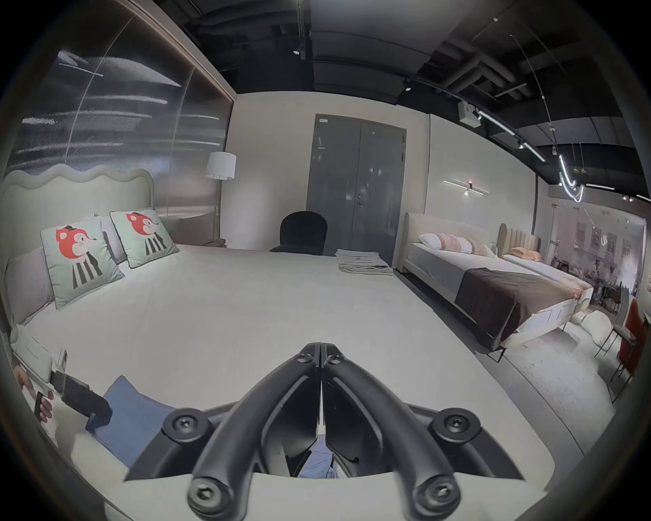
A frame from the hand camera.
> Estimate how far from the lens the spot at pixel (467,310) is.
Approximately 132 centimetres.
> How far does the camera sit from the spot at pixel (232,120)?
I'd estimate 230 centimetres.
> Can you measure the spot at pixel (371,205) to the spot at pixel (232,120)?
Best guess: 259 centimetres.
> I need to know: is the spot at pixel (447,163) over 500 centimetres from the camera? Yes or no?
No
